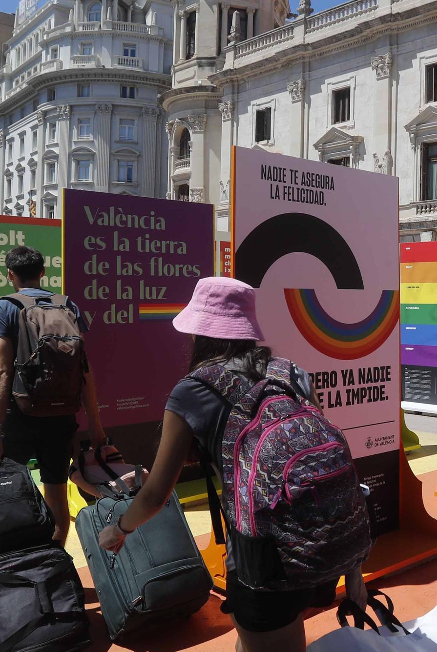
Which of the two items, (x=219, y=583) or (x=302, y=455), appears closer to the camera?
(x=302, y=455)

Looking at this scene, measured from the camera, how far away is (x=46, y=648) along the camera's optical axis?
10.4 feet

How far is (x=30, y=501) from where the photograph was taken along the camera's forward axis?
355 centimetres

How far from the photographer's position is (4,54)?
67.1m

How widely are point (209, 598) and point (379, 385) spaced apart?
5.91ft

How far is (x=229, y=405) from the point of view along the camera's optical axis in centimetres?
200

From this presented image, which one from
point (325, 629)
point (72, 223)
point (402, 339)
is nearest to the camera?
point (325, 629)

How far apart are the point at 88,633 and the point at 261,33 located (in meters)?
34.4

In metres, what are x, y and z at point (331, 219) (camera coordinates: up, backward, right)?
(0.69, -4.43, 0.73)

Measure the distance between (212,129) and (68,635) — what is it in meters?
33.2

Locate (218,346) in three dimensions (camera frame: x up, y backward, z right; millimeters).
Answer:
(-64, -2148, 1)

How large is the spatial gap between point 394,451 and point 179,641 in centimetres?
215

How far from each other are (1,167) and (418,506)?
6205 centimetres

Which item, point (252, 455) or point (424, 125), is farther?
point (424, 125)

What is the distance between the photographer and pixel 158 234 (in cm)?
622

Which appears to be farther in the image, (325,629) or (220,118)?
(220,118)

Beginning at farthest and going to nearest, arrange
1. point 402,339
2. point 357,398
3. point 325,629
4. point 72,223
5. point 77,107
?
point 77,107, point 402,339, point 72,223, point 357,398, point 325,629

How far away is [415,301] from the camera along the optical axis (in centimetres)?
1228

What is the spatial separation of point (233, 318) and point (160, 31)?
184ft

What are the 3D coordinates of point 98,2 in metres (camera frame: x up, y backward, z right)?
(25.89, -53.94, -9.57)

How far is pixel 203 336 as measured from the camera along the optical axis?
216 centimetres

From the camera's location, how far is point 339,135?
92.1 ft

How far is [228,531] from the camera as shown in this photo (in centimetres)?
207
